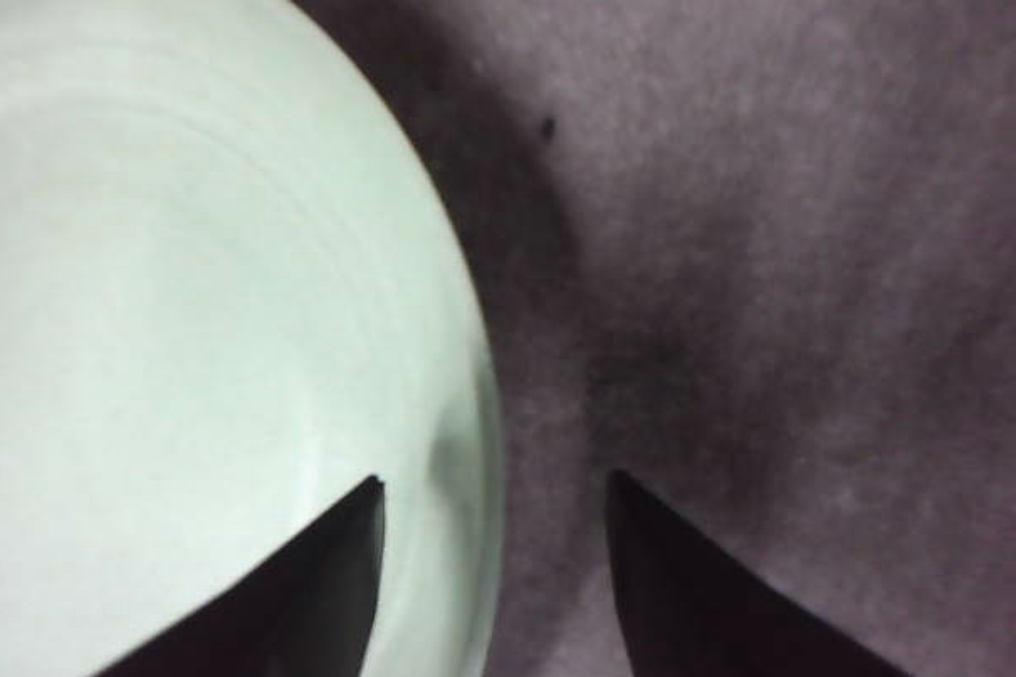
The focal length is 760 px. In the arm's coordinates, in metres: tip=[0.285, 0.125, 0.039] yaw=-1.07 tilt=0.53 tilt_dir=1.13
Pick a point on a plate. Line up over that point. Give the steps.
Plate: at (212, 309)
Where the gripper would land: (498, 498)
Gap right in the picture ≈ -0.062 m
Gap up in the picture ≈ 0.032 m
Picture right, in the arm's axes = (cos(yaw), sin(yaw)) = (cos(-1.07), sin(-1.07)) = (0.480, -0.877)
Picture up, in the arm's axes = (-sin(yaw), cos(yaw)) = (0.877, 0.480)
Move = gap right · picture right + gap up · picture up = -0.062 · (0.480, -0.877) + 0.032 · (0.877, 0.480) = (-0.002, 0.070) m
Target = tip + move = (0.285, 0.125) + (-0.002, 0.070) = (0.283, 0.195) m
Distance to move = √((-0.002)² + 0.070²) = 0.070 m
Already lined up (within 0.02 m)? 0.070 ≥ 0.02, so no
